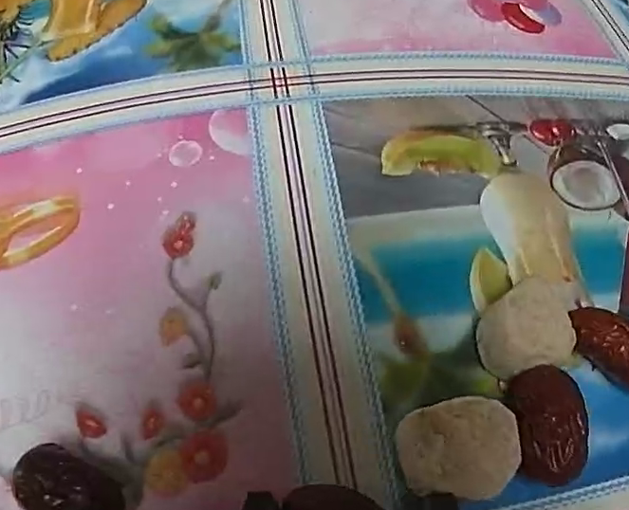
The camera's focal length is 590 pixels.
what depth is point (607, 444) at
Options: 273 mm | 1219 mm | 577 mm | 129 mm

129 mm

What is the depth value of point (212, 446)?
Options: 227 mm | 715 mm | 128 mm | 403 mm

128 mm

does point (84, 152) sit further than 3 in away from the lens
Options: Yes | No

Yes

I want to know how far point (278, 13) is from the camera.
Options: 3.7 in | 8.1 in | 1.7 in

8.1 in

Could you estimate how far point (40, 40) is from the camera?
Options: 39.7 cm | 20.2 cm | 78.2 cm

20.2 cm

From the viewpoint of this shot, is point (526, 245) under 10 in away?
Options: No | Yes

Yes

